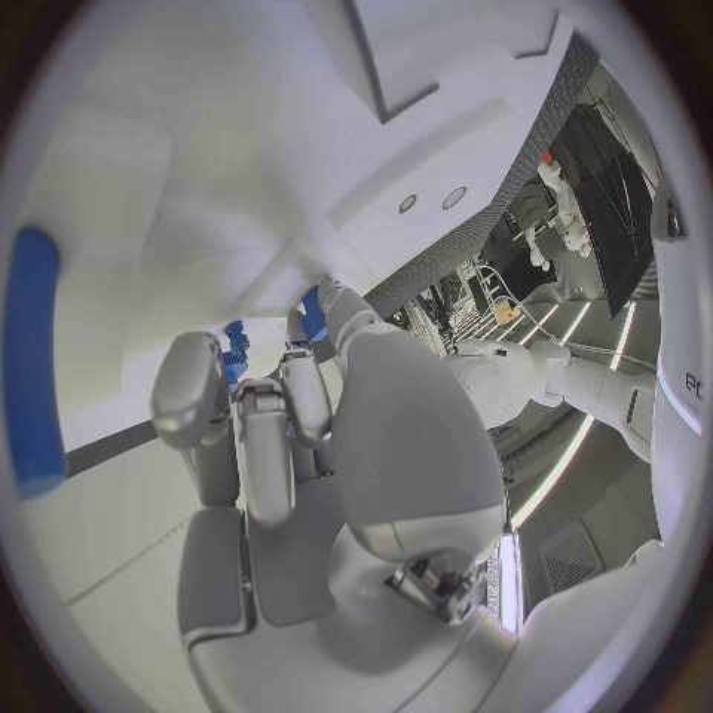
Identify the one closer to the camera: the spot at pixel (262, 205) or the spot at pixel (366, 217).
the spot at pixel (262, 205)
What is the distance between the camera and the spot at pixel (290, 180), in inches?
about 2.4 inches
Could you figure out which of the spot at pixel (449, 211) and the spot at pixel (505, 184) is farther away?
the spot at pixel (505, 184)
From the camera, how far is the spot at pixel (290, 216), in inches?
about 3.1 inches
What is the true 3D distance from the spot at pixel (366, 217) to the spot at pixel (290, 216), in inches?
about 1.7 inches
